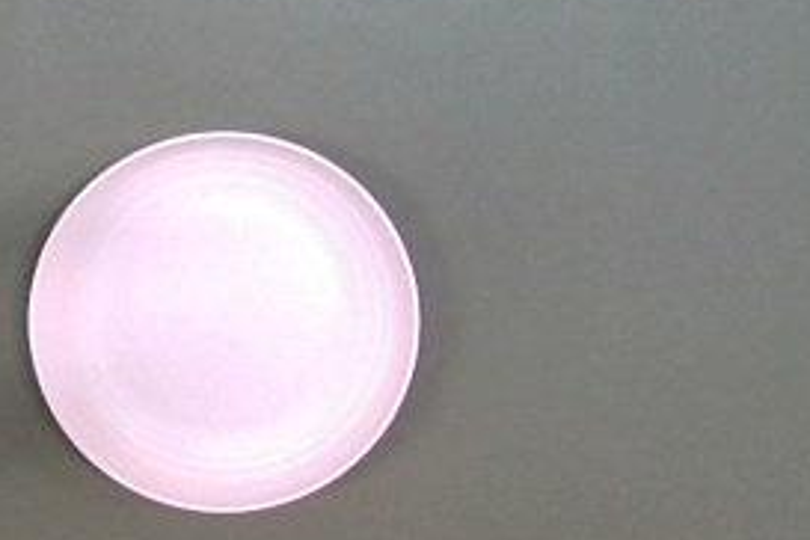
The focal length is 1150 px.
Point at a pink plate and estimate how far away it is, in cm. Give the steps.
Position in the image: (224, 301)
Opposite edges: (31, 323), (416, 323)
Size in pixels = 416 - 31 = 385 px
Physical size: about 19.6 cm
Depth = focal length * physical size / size in pixels = 1150 * 19.6 / 385 = 58.5 cm
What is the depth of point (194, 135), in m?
0.572
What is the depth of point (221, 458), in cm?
60.3
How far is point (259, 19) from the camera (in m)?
0.580
